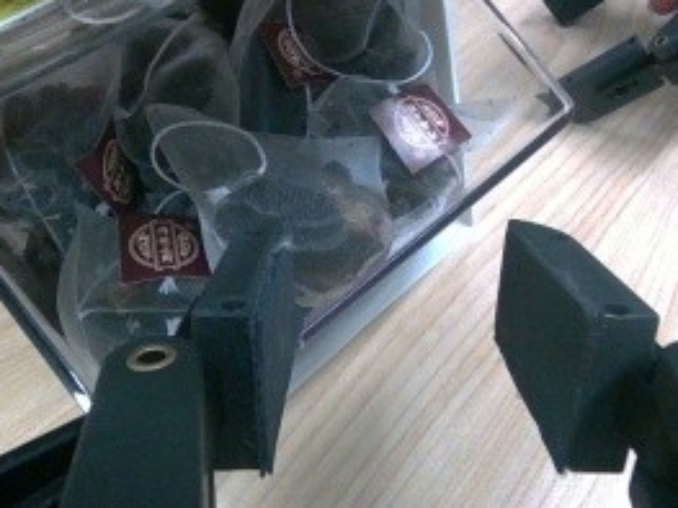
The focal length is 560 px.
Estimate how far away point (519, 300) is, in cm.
9.7
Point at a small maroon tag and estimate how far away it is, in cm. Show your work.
Position in the image: (161, 238)
Edge pixels: (119, 248), (199, 242)
Size in the image = sqrt((199 - 119)**2 + (248 - 242)**2) = 80 px
True size ~ 1.7 cm
Depth = focal length * true size / size in the image = 560 * 1.7 / 80 = 11.9 cm
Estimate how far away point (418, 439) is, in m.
0.17
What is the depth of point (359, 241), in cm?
12.7
